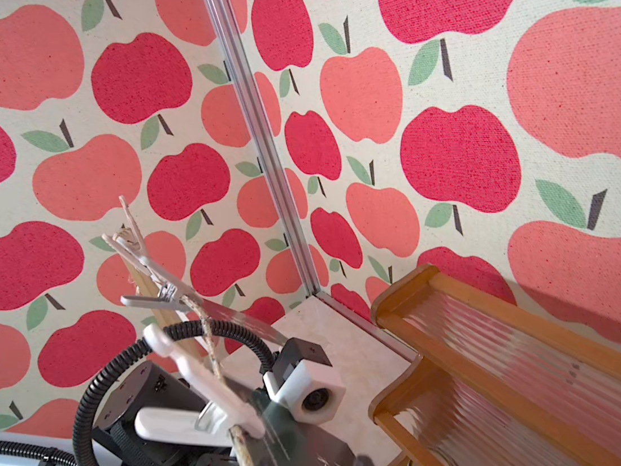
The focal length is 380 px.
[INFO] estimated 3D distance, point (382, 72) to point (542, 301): 36.9 cm
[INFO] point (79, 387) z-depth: 81.1 cm
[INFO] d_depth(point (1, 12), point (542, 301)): 13.3 cm
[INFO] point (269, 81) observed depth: 81.4 cm
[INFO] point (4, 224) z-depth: 68.5 cm
